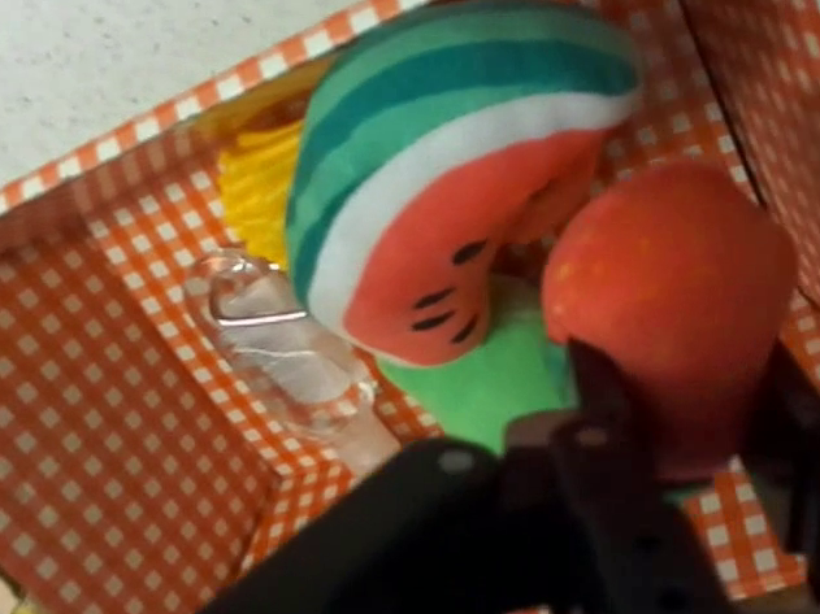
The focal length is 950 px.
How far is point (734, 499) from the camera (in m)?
0.266
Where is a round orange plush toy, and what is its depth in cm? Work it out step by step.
Pixel: (673, 260)
Endpoints: (617, 364), (787, 233)
Size in pixels = sqrt((787 - 617)^2 + (364 - 233)^2) = 215 px
True size ≈ 3.7 cm
Distance = focal length * true size / size in pixels = 950 * 3.7 / 215 = 16.3 cm
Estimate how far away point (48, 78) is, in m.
0.304
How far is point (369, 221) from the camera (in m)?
0.178
